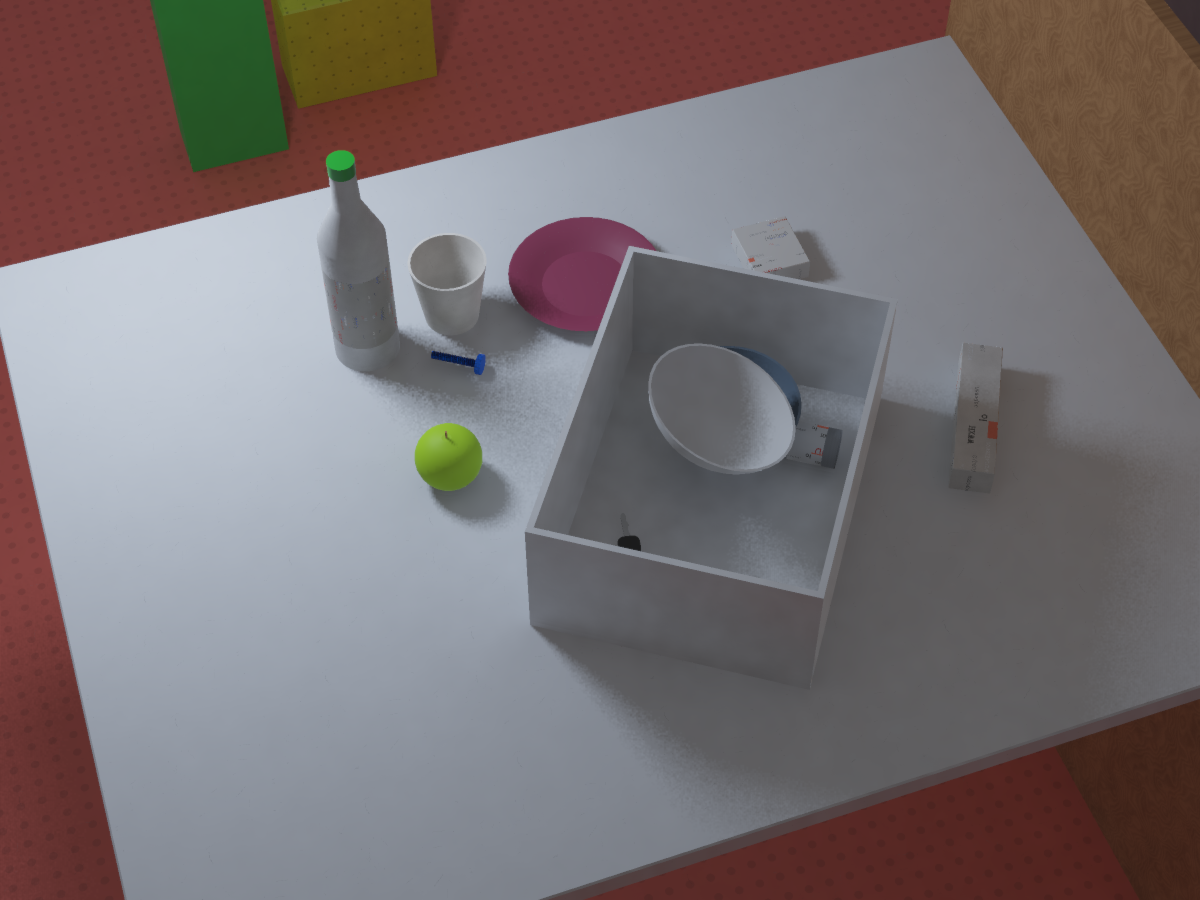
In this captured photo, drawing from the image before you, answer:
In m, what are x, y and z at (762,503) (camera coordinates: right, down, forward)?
(0.179, 0.059, 2.201)

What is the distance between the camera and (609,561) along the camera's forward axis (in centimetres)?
197.6

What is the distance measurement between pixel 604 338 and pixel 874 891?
1100 millimetres

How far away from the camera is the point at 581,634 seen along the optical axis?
82.55 inches

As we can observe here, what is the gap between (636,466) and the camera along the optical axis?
2233 mm

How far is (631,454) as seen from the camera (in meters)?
2.24

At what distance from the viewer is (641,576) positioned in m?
1.98

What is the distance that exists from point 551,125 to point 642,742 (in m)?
2.01

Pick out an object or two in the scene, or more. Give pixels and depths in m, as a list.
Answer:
- bowl (720, 409): 2.183 m
- bottle (356, 273): 2.191 m

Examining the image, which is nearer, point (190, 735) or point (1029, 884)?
point (190, 735)

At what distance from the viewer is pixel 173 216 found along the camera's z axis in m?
3.67

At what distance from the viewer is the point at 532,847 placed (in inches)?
76.89

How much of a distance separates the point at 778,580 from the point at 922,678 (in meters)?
0.19

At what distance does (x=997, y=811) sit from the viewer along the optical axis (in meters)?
2.93

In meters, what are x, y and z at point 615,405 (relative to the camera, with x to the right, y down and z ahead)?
(0.018, -0.051, 2.287)

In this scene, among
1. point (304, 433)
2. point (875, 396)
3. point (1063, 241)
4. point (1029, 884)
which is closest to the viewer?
point (875, 396)

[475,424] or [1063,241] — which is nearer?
[475,424]

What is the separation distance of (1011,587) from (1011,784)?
90.4 centimetres
